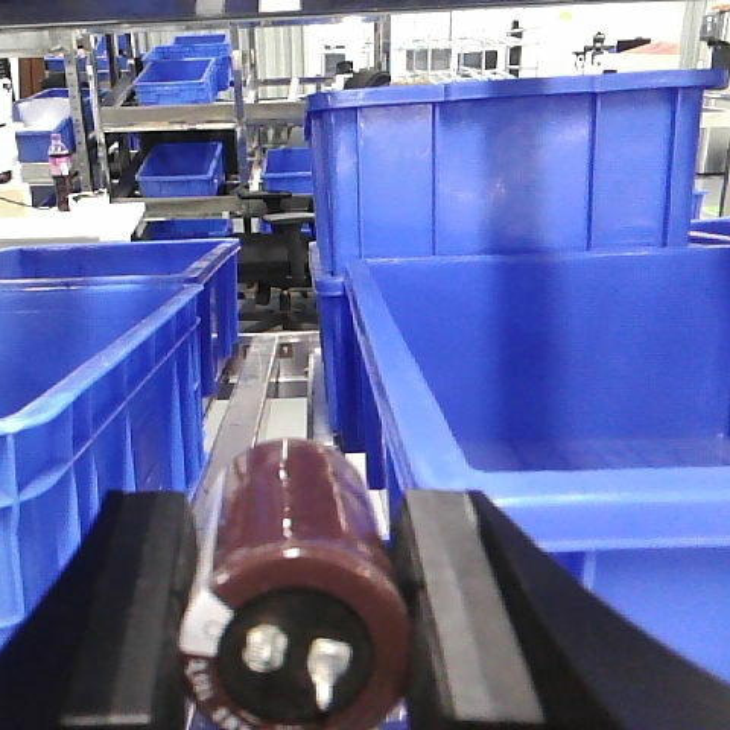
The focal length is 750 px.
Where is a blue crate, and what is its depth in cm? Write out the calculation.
Location: (577, 163)
Opposite edges: (315, 185), (695, 152)
Apparent size = √((695 − 315)² + (185 − 152)²) = 381 px
Real size ≈ 33.0 cm
Distance from the camera = focal length × real size ÷ apparent size = 750 × 33.0 ÷ 381 = 65.0 cm
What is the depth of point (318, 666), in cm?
9.4
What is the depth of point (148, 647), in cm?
8.0
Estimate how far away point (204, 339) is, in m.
0.759
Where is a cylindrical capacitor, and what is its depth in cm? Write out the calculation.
Location: (297, 627)
Opposite edges: (196, 584), (394, 584)
Apparent size = 394 − 196 = 198 px
Real size ≈ 2.5 cm
Distance from the camera = focal length × real size ÷ apparent size = 750 × 2.5 ÷ 198 = 9.5 cm
